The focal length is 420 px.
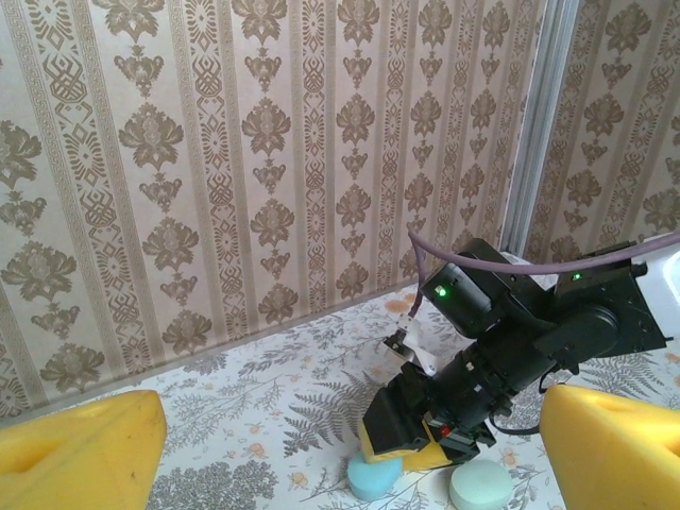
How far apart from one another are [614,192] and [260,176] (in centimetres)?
63.1

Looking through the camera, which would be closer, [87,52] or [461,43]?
[87,52]

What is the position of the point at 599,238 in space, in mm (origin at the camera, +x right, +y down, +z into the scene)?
(490, -33, 785)

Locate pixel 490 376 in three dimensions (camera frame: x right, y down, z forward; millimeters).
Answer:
(123, 101, 345)

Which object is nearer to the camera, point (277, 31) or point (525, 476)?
point (525, 476)

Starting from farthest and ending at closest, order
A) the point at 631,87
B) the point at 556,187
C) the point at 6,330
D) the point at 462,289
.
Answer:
the point at 556,187 → the point at 631,87 → the point at 6,330 → the point at 462,289

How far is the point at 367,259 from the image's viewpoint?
732mm

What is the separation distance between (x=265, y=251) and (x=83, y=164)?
0.831 feet

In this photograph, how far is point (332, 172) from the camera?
2.051ft

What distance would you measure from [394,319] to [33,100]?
531mm

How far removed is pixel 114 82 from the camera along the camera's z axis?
17.04 inches

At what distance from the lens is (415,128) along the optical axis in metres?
0.681

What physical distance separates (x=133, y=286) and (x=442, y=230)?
0.554m

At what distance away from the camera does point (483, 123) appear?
767mm

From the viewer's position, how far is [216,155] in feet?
1.708

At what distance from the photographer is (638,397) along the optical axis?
51.2cm

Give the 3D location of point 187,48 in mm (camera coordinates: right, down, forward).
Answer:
(-174, -232, 458)

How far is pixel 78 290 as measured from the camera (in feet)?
1.608

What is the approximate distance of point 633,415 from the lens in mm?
71

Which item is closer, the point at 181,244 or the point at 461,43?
the point at 181,244

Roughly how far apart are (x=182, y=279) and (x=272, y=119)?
0.807ft

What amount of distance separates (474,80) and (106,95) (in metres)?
0.569

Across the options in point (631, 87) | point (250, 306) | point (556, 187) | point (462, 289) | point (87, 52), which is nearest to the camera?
point (462, 289)
